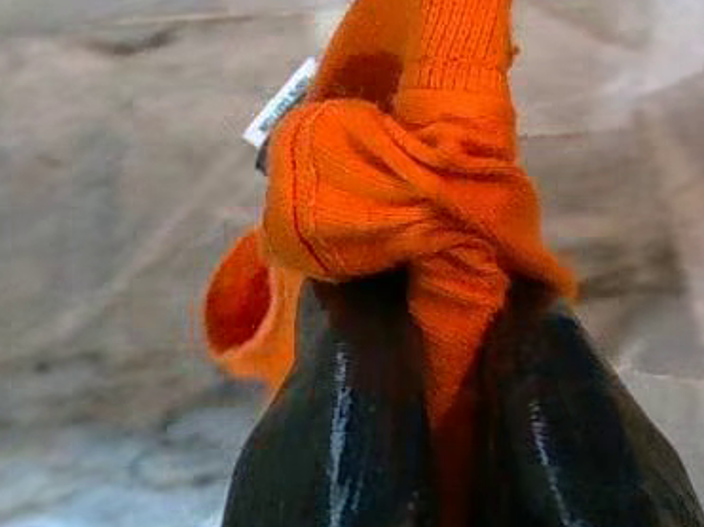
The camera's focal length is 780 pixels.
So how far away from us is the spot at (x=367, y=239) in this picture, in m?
The spot at (x=367, y=239) sits about 0.078 meters away.

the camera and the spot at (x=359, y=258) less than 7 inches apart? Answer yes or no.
Yes.

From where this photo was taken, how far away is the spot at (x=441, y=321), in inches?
The depth is 3.0 inches.

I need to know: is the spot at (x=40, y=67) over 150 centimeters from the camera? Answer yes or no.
No.

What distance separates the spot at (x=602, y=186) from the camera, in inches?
26.1 inches, roughly.

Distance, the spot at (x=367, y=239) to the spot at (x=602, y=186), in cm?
Looks like 62.9 centimeters.

